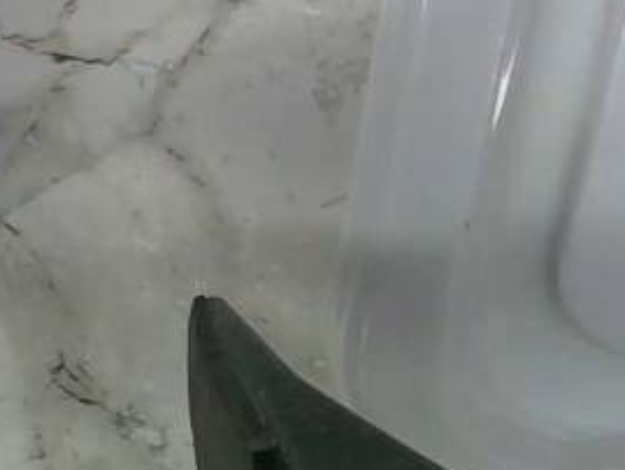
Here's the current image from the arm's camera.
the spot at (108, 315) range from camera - 0.202 metres
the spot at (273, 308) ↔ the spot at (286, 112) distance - 0.037 metres
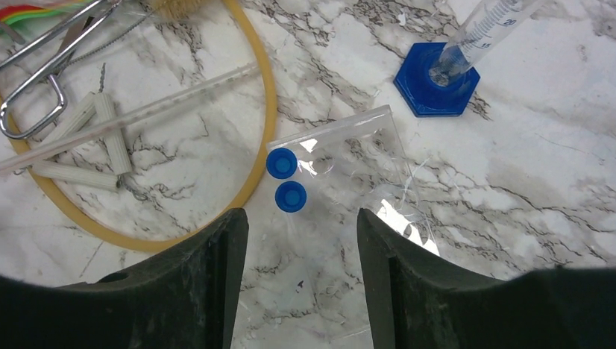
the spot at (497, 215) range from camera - 0.212 metres
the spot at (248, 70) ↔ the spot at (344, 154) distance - 0.088 metres
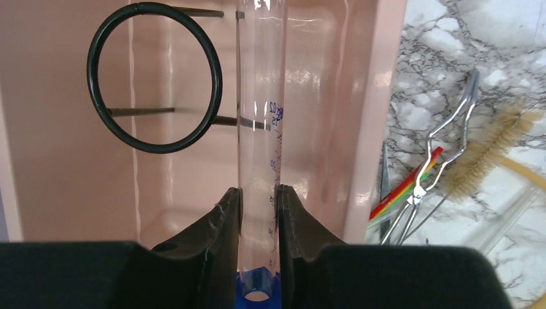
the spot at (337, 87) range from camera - 0.258 metres
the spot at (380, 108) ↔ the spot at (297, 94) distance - 0.151 metres
